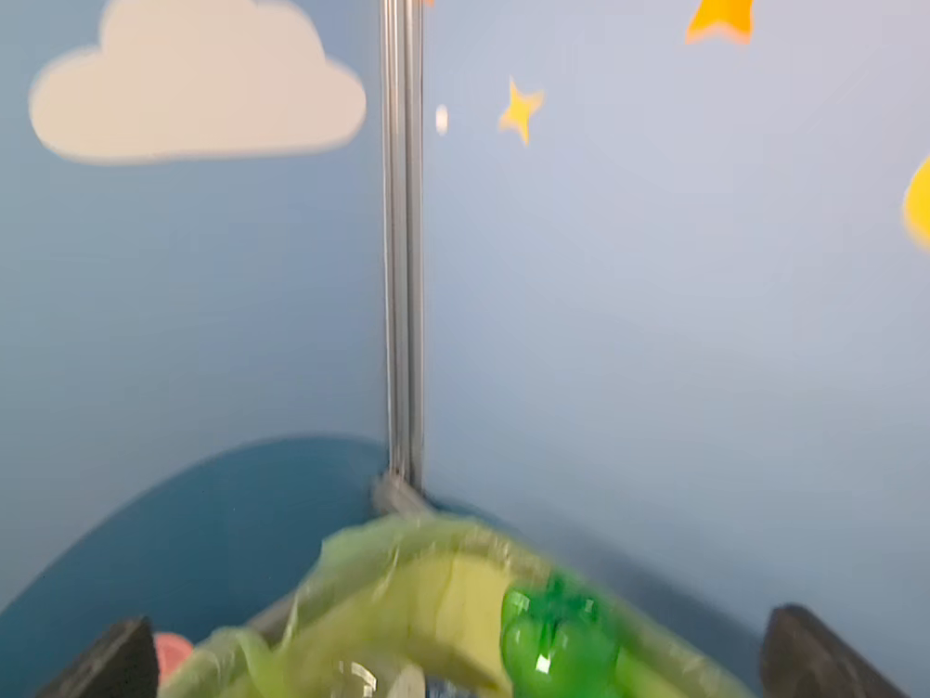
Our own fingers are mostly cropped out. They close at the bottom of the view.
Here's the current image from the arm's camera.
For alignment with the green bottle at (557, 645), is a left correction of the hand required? nope
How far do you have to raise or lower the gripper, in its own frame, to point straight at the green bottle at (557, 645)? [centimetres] down by 22.8
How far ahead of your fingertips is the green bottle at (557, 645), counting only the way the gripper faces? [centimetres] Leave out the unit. 16.1
